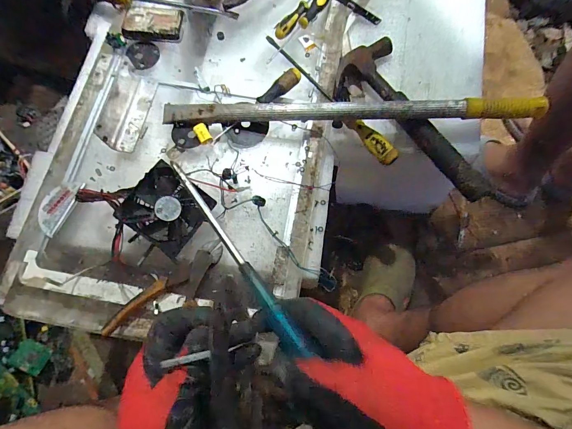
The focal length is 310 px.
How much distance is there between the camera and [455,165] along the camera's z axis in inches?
17.14

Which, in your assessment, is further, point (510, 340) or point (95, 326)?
point (95, 326)

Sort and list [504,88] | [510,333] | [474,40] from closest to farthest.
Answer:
[510,333], [474,40], [504,88]

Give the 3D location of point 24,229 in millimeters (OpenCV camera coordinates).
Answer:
(-373, 22, 449)

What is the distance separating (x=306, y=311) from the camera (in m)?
0.249

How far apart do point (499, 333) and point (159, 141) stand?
1.650 feet

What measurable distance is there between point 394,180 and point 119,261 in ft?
1.849

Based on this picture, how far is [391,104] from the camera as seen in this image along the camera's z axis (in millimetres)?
440

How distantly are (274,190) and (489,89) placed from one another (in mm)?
788

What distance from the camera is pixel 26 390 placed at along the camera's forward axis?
65.4 cm

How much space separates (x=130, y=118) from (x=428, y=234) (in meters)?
0.650

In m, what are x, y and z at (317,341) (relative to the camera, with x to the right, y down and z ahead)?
(0.024, 0.096, 0.237)

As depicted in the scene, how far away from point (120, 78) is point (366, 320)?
22.63 inches

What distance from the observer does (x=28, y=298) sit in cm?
41.9

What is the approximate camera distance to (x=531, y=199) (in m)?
0.726

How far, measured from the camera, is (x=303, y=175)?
18.56 inches

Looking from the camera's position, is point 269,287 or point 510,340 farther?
point 269,287

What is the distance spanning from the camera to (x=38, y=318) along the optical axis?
1.339ft

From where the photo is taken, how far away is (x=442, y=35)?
0.529 meters

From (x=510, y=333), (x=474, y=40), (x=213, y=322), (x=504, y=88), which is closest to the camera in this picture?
(x=213, y=322)

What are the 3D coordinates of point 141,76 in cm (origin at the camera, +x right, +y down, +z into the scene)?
(-23.9, -22.8, 51.9)

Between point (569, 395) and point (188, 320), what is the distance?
0.327 meters

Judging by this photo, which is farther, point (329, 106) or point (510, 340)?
point (329, 106)
